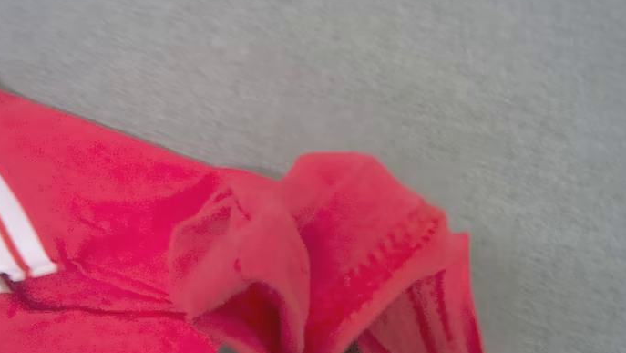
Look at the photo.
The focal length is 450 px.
From the lens, the cushion seen at (x=613, y=145) is about 237 millimetres away.
Of the two, the spot at (x=185, y=22) and the garment seen at (x=95, y=235), the one nearest the camera is the garment seen at (x=95, y=235).
Between the spot at (x=252, y=18) and the spot at (x=40, y=223), the object deeper in the scene is the spot at (x=252, y=18).
As the crow flies, the cushion seen at (x=613, y=145) to the garment seen at (x=95, y=235) is 264 millimetres.
Between the spot at (x=185, y=22) and the spot at (x=168, y=175), the distance is 99 millimetres.
